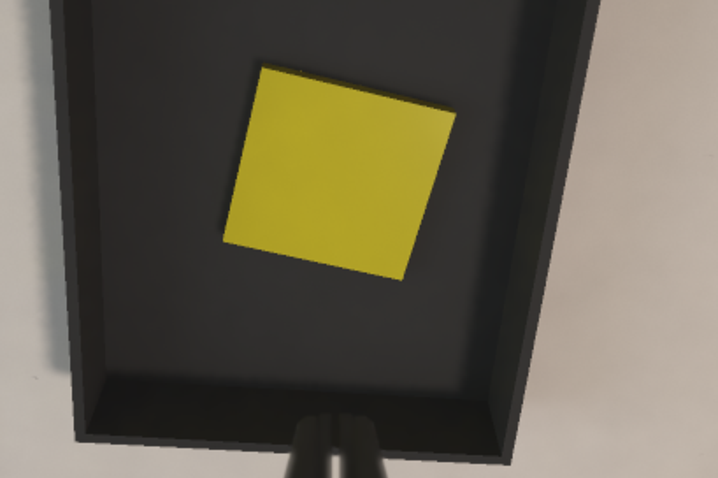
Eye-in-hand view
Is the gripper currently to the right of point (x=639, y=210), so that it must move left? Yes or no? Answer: No.
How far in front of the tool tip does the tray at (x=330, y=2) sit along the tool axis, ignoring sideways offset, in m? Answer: 0.204 meters.
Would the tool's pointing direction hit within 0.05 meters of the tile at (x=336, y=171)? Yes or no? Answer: No.
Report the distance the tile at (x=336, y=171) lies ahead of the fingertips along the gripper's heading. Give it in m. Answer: 0.197 meters.
